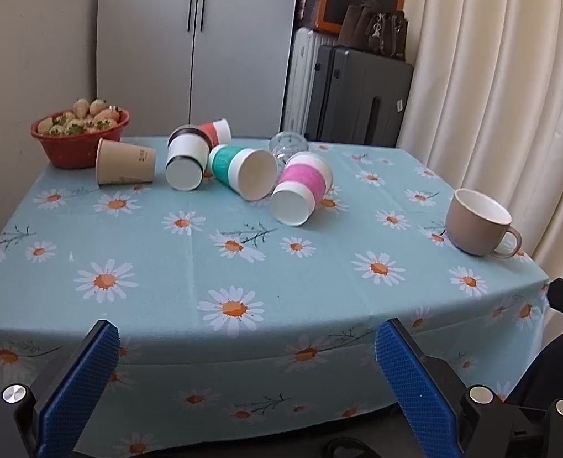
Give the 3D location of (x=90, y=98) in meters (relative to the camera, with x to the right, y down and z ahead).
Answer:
(-0.991, -0.699, 1.503)

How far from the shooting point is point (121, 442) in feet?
1.132

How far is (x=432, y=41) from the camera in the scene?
1196 mm

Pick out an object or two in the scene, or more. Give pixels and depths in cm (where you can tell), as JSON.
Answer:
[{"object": "teal-sleeved cup", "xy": [243, 170], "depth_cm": 45.5}, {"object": "clear glass", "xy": [288, 146]}, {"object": "plain brown cup", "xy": [125, 161], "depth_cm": 44.8}, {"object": "daisy tablecloth", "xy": [193, 282], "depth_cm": 33.1}, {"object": "beige mug", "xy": [480, 224], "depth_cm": 41.6}, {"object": "pink-sleeved cup", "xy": [299, 189], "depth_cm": 42.1}]

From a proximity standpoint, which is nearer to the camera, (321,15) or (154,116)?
(321,15)

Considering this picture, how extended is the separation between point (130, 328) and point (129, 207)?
0.693 feet

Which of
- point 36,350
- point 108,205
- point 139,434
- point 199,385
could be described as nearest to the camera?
point 36,350

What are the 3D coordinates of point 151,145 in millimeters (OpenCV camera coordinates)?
(-253, -165, 623)

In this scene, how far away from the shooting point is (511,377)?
0.439m

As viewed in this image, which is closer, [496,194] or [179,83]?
[496,194]

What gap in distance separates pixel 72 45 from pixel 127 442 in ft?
4.886

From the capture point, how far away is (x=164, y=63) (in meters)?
1.529

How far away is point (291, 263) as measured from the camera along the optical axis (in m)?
0.382

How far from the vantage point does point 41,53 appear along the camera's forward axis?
83.8 cm

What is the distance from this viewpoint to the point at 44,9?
0.769 metres

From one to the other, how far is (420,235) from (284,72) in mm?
1516

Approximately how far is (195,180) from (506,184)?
1.045 meters

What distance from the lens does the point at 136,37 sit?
1.409 meters
